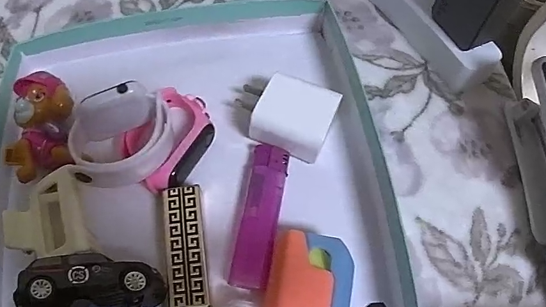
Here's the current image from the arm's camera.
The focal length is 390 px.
Question: If a robot asked for the item further right, in the camera's view, chose wrongly, which did it take, the purple lighter seen at (260, 220) or the black toy car?
a. the black toy car
b. the purple lighter
Answer: a. the black toy car

Question: In this photo, which edge of the black toy car faces toward the white charger cube seen at (296, 115): right or left?
a. left
b. right
Answer: b. right

Question: If a cloth is pulled across the picture starting from the left edge, which gets covered first: the black charger or the gold-patterned lighter seen at (189, 259)?
a. the black charger
b. the gold-patterned lighter
Answer: b. the gold-patterned lighter

Question: Rotate this image 180 degrees: would the gold-patterned lighter seen at (189, 259) then appear lower than the black charger?
a. yes
b. no
Answer: b. no

Question: Drawing a vertical divider line midway between the gold-patterned lighter seen at (189, 259) and the black charger, which side of it is the black charger on, right or left?
a. right
b. left
Answer: a. right

